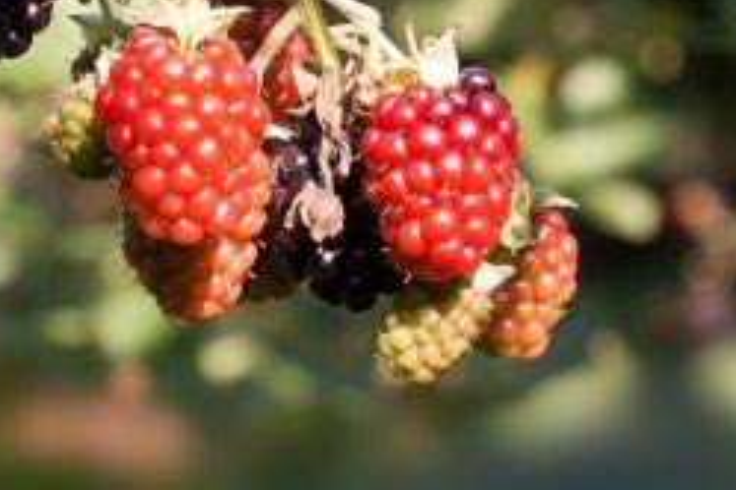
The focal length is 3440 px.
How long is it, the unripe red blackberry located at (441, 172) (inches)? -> 0.8
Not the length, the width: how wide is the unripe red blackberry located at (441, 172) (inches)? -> 0.6
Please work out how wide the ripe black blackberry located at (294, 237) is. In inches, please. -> 0.6
